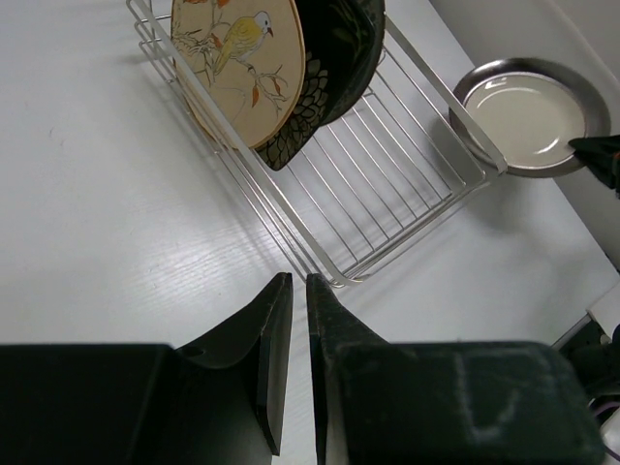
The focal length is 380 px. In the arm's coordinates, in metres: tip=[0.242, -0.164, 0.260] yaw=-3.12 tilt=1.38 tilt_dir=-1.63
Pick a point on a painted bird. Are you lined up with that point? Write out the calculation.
Painted bird: pixel (246, 34)
Where the gripper would land if lowered straight down: (212, 369)
Offset right in the image ≈ -0.019 m (measured parallel to the ground, though from here the point appears right of the landing spot)
Offset up in the image ≈ 0.292 m
Image right, in the arm's axes = (cos(yaw), sin(yaw)) = (cos(-3.12), sin(-3.12)) = (-1.000, -0.022)
Image up, in the arm's axes = (-sin(yaw), cos(yaw)) = (0.022, -1.000)
Move = offset right × image right + offset up × image up = -0.019 × (-1.000, -0.022) + 0.292 × (0.022, -1.000) = (0.025, -0.292) m
New position = tip + move = (0.242, -0.164) + (0.025, -0.292) = (0.267, -0.456) m
Distance to move = √(0.025² + (-0.292)²) = 0.293 m
Lined up (within 0.02 m)? 0.293 ≥ 0.02, so no
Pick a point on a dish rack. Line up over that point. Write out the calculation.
Dish rack: pixel (382, 174)
Where the gripper would land if lowered straight down: (212, 369)
Offset right in the image ≈ 0.206 m
Offset up in the image ≈ 0.274 m
Image right, in the arm's axes = (cos(yaw), sin(yaw)) = (cos(-3.12), sin(-3.12)) = (-1.000, -0.022)
Image up, in the arm's axes = (-sin(yaw), cos(yaw)) = (0.022, -1.000)
Move = offset right × image right + offset up × image up = 0.206 × (-1.000, -0.022) + 0.274 × (0.022, -1.000) = (-0.200, -0.279) m
New position = tip + move = (0.242, -0.164) + (-0.200, -0.279) = (0.042, -0.443) m
Distance to move = √((-0.200)² + (-0.279)²) = 0.343 m
Lined up to begin with (within 0.02 m)? 0.343 ≥ 0.02, so no
